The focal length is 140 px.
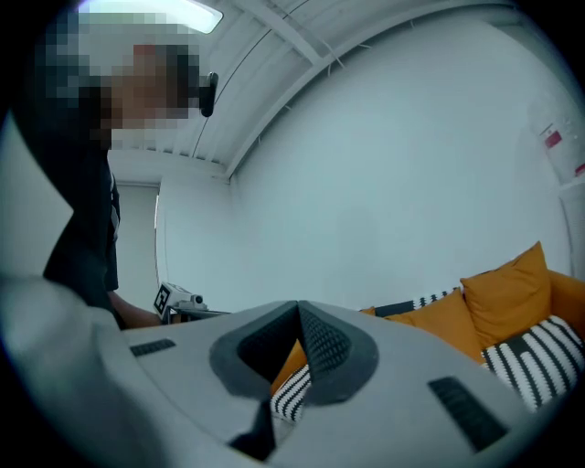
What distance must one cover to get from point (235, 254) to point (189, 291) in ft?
2.26

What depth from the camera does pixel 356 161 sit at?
866mm

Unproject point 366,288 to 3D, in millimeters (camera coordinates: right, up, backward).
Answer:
(459, -367, -825)

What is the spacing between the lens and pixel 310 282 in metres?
1.10

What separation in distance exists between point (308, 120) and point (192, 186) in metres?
1.63

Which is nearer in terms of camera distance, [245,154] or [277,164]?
[277,164]

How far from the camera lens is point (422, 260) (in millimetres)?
610

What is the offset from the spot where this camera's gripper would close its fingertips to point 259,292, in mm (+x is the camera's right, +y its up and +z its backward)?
(-442, -649, -1432)

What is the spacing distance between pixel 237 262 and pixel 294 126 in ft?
5.61

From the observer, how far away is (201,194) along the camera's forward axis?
1602 millimetres

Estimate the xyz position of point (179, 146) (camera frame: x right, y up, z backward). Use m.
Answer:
(-1.520, 1.123, -1.290)

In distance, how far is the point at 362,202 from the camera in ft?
2.80

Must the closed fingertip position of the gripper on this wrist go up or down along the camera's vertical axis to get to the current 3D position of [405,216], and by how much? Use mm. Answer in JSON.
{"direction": "up", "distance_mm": 152}

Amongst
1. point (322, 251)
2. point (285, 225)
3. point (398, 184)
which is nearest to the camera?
point (398, 184)

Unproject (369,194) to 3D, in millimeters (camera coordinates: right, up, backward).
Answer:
(475, 255, -822)

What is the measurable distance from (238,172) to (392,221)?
2088mm

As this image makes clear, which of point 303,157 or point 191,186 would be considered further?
point 191,186

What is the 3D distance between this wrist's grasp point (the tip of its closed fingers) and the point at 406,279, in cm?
88.6

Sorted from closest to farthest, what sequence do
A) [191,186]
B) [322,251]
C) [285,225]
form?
[322,251] → [285,225] → [191,186]

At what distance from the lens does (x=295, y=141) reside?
48.09 inches

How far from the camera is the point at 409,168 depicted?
0.65 m

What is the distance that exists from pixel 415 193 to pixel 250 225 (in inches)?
63.57

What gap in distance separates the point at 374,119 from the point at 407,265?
1.02 meters

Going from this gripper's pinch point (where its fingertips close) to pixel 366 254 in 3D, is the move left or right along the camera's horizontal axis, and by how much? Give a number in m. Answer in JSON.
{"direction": "right", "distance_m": 0.460}

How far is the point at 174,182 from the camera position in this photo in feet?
4.43

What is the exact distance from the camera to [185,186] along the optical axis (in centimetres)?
145.5
